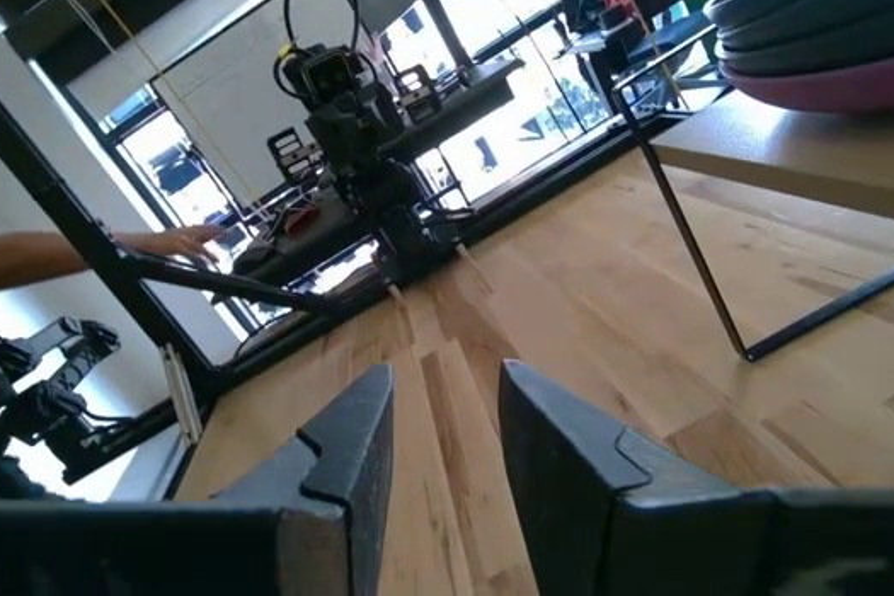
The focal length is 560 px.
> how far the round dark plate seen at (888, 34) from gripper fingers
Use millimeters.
168
